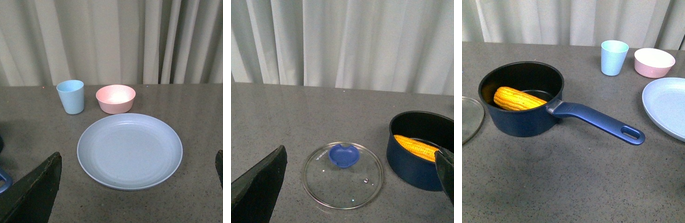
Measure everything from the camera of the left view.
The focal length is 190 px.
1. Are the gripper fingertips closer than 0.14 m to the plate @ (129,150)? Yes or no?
no
